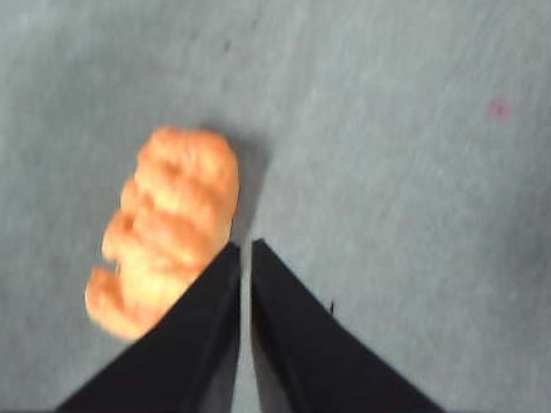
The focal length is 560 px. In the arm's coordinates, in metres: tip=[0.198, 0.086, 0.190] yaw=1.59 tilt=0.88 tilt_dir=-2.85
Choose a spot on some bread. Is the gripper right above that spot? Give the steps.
Bread: pixel (164, 228)
Going straight down, the gripper lands at: (352, 341)
Error right in the image ≈ -0.082 m
Error up in the image ≈ 0.050 m
Image right, in the arm's axes = (cos(yaw), sin(yaw)) = (cos(1.59), sin(1.59)) = (-0.019, 1.000)
Image up, in the arm's axes = (-sin(yaw), cos(yaw)) = (-1.000, -0.019)
Move = error right × image right + error up × image up = -0.082 × (-0.019, 1.000) + 0.050 × (-1.000, -0.019) = (-0.048, -0.083) m
Target = tip + move = (0.198, 0.086) + (-0.048, -0.083) = (0.150, 0.003) m
Length of the move = √((-0.048)² + (-0.083)²) = 0.096 m
Lined up (within 0.02 m)? 0.096 ≥ 0.02, so no
